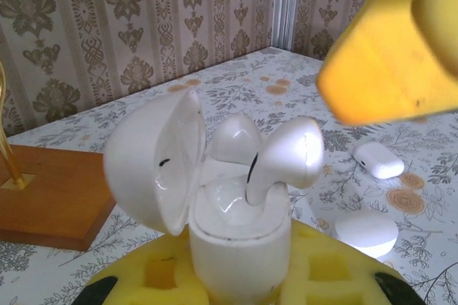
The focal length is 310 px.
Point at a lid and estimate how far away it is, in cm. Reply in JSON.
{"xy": [154, 159], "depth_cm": 5.5}
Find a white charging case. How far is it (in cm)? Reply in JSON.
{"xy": [237, 249], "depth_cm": 5.2}
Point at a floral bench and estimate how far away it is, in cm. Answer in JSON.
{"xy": [435, 138], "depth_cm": 45.2}
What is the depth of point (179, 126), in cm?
7.2
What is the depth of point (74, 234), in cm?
27.0
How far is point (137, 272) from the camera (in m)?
0.064
